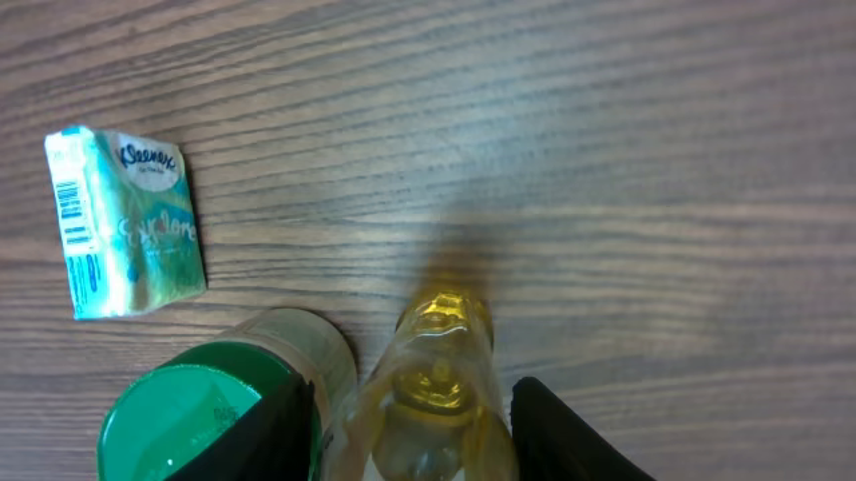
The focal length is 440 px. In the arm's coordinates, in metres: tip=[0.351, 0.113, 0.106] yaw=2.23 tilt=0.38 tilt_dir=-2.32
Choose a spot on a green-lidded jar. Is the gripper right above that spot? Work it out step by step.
Green-lidded jar: pixel (201, 414)
Spot straight below the gripper: (440, 299)
Offset right in the picture ~ -0.070 m
Offset up in the picture ~ -0.022 m
Picture right, in the arm's axes = (cos(yaw), sin(yaw)) = (cos(2.23), sin(2.23)) = (-0.612, 0.790)
Picture up, in the arm's axes = (-sin(yaw), cos(yaw)) = (-0.790, -0.612)
Move = offset right * picture right + offset up * picture up = -0.070 * (-0.612, 0.790) + (-0.022) * (-0.790, -0.612) = (0.060, -0.042) m
Goal = tip + move = (0.351, 0.113) + (0.060, -0.042) = (0.411, 0.071) m
Distance to move = sqrt(0.060**2 + (-0.042)**2) = 0.073 m
Lined up (within 0.02 m)? 0.073 >= 0.02, so no
